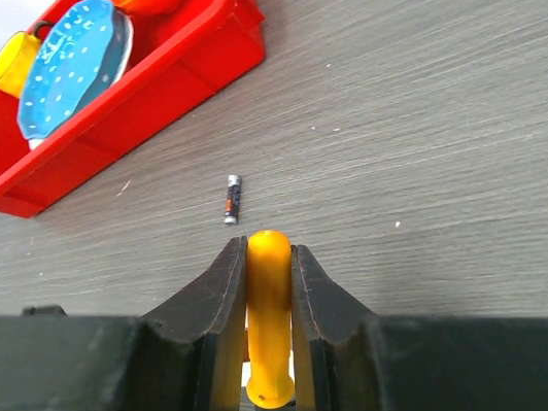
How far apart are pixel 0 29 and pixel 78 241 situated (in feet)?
1.68

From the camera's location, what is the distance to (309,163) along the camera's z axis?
0.30m

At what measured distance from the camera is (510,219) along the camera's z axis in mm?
214

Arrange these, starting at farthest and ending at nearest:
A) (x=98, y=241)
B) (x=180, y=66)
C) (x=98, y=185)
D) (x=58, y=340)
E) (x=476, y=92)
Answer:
1. (x=98, y=185)
2. (x=98, y=241)
3. (x=180, y=66)
4. (x=476, y=92)
5. (x=58, y=340)

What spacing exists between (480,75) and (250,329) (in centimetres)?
21.6

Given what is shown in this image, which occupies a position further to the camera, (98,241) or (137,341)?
(98,241)

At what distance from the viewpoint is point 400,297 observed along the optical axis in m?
0.23

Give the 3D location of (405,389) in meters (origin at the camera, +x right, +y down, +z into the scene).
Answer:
(0.010, 0.014, 0.030)

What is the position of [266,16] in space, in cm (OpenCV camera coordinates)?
(-0.8, -18.7, 39.8)

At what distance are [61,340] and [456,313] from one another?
219mm

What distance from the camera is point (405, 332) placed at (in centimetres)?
3.3

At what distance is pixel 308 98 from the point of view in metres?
0.33

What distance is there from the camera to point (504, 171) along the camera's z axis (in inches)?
8.80

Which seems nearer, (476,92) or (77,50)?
(476,92)

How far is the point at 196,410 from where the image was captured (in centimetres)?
5.9

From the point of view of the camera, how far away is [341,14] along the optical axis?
340 millimetres

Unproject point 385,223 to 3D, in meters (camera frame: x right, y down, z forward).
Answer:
(0.070, 0.011, 0.254)

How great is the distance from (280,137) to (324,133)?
0.04m

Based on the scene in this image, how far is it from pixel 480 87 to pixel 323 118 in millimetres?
110

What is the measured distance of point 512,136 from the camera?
227 millimetres

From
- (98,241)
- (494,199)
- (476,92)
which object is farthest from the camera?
(98,241)

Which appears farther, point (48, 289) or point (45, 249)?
point (45, 249)

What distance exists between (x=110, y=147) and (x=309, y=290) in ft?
1.28
